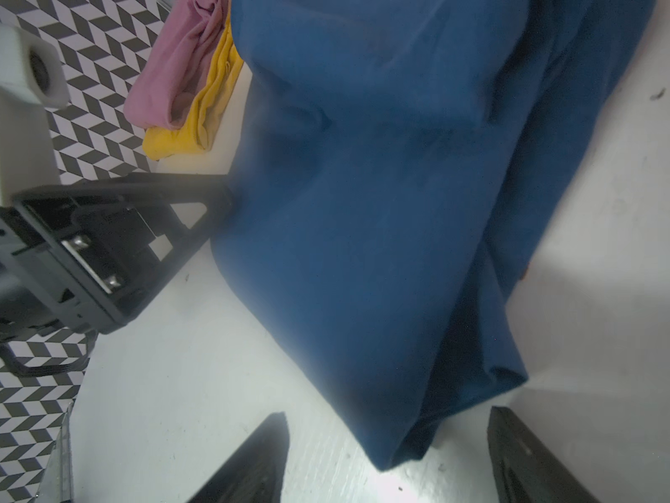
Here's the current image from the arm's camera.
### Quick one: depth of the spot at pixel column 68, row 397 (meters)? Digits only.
0.56

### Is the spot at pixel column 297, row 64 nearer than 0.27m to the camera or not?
yes

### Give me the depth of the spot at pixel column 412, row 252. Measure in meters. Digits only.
0.11

